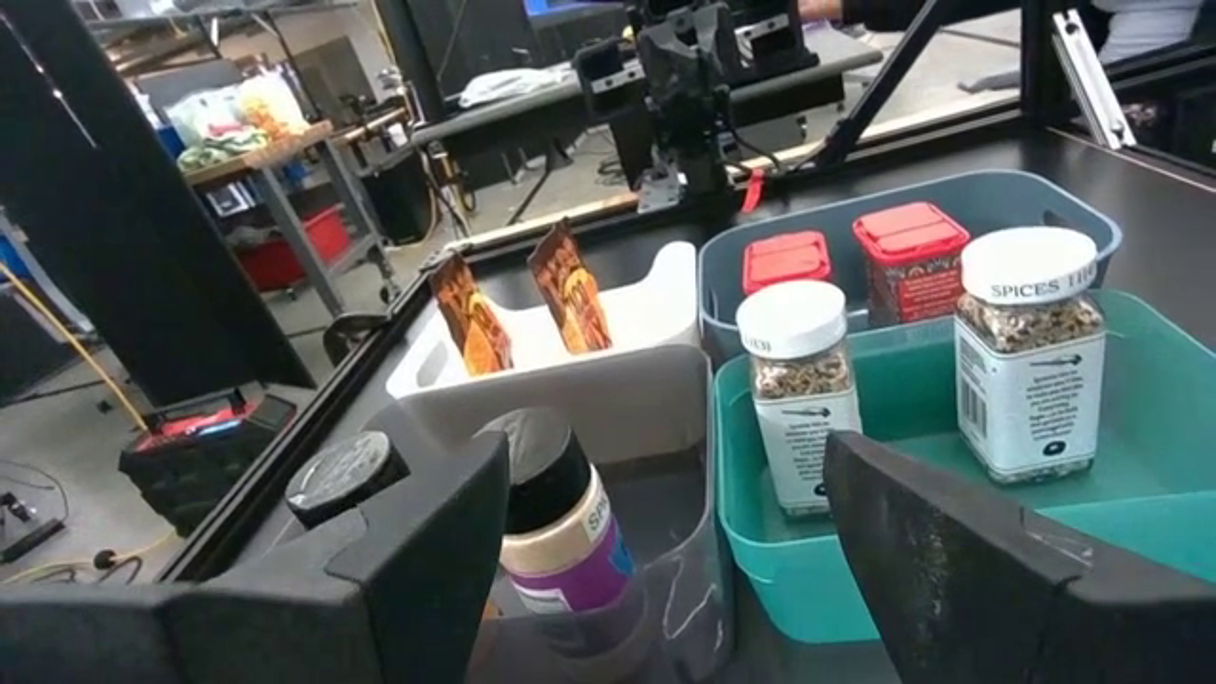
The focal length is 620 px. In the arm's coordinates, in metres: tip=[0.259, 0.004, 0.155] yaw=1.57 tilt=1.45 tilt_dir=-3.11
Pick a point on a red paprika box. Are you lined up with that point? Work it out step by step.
Red paprika box: pixel (787, 257)
Going straight down, the gripper lands: below the image
Gap right in the image ≈ 0.073 m
Gap up in the image ≈ 0.252 m
Image right, in the arm's axes = (cos(yaw), sin(yaw)) = (cos(1.57), sin(1.57)) = (0.001, 1.000)
Image up, in the arm's axes = (-sin(yaw), cos(yaw)) = (-1.000, 0.001)
Move = gap right · image right + gap up · image up = 0.073 · (0.001, 1.000) + 0.252 · (-1.000, 0.001) = (-0.252, 0.073) m
New position = tip + move = (0.259, 0.004) + (-0.252, 0.073) = (0.007, 0.077) m
Length of the move = √((-0.252)² + 0.073²) = 0.262 m
Lined up (within 0.02 m)? 0.262 ≥ 0.02, so no
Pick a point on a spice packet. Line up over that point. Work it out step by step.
Spice packet: pixel (567, 285)
Going straight down, the gripper lands: below the image
Gap right in the image ≈ -0.060 m
Gap up in the image ≈ 0.280 m
Image right, in the arm's axes = (cos(yaw), sin(yaw)) = (cos(1.57), sin(1.57)) = (0.001, 1.000)
Image up, in the arm's axes = (-sin(yaw), cos(yaw)) = (-1.000, 0.001)
Move = gap right · image right + gap up · image up = -0.060 · (0.001, 1.000) + 0.280 · (-1.000, 0.001) = (-0.280, -0.060) m
New position = tip + move = (0.259, 0.004) + (-0.280, -0.060) = (-0.021, -0.056) m
Length of the move = √((-0.280)² + (-0.060)²) = 0.286 m
Already lined up (within 0.02 m)? 0.286 ≥ 0.02, so no
